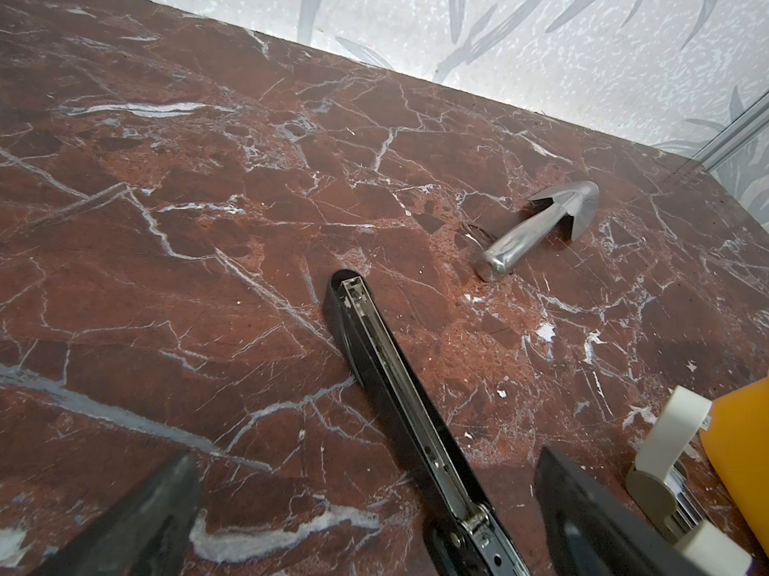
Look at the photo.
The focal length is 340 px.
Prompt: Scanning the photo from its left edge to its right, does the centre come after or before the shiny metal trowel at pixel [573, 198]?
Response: Before.

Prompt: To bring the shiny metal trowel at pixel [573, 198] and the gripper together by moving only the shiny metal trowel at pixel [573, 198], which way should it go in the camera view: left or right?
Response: Left.

